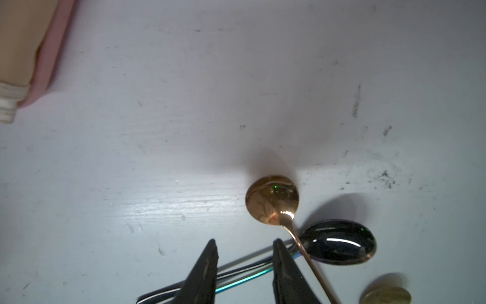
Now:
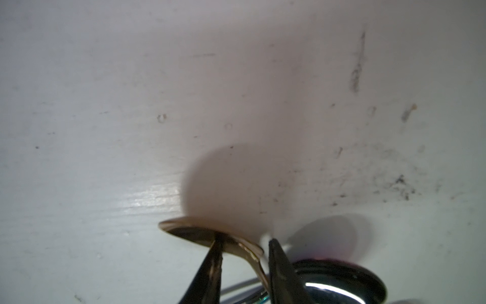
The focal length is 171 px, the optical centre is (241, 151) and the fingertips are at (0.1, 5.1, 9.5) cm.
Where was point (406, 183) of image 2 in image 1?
[389, 176]
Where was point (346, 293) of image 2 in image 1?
[350, 242]
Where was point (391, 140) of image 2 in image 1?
[378, 147]
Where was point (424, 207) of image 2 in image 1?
[402, 194]
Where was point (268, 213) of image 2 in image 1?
[299, 192]
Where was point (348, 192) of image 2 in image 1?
[351, 180]
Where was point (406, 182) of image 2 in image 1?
[389, 175]
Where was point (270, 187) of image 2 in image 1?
[301, 174]
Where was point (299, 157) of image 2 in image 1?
[320, 155]
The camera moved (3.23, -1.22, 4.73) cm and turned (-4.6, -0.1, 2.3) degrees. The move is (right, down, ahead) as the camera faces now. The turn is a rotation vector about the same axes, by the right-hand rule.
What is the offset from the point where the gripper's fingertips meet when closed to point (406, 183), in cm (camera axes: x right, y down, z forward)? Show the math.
Same point in image 1: (389, 176)
Lens distortion: small
Corrected for the turn = (389, 176) rotated by (4.6, 0.1, -2.3) degrees = (389, 156)
Shift in y = 156 - 183 = -27 px
Pixels from centre = 156 - 151 = 5 px
Depth = (focal length · move down - pixels from centre · move ahead) / shift = (171 · (-1.22) - 5 · 4.73) / (-27) = (-208.62 - 23.65) / (-27) = -232.27 / (-27) = 8.6 cm
Right of the camera = (x - centre x) · depth / focal length = (406 - 241) · 8.6 / 171 = 8.3 cm
Down from the camera = (y - centre y) · depth / focal length = (183 - 151) · 8.6 / 171 = 1.6 cm
From the fingertips = (right, down, depth) - fingertips = (8.3, 1.6, 8.6) - (0.1, 5.1, 9.5) = (8.2, -3.5, -0.9) cm
Between the fingers? no
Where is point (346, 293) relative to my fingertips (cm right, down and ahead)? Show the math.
Same point in image 1: (350, 242)
Lens distortion: small
Corrected for the turn = (350, 242) rotated by (4.6, 0.1, -2.3) degrees = (350, 221)
Shift in y = 221 - 293 = -72 px
Pixels from centre = 221 - 151 = 70 px
Depth = (focal length · move down - pixels from centre · move ahead) / shift = (171 · (-1.22) - 70 · 4.73) / (-72) = (-208.62 - 331.1) / (-72) = -539.72 / (-72) = 7.5 cm
Right of the camera ≈ 4.6 cm
Down from the camera ≈ 5.9 cm
From the fingertips = (right, down, depth) - fingertips = (4.6, 5.9, 7.5) - (0.1, 5.1, 9.5) = (4.5, 0.8, -2.0) cm
Between the fingers? maybe
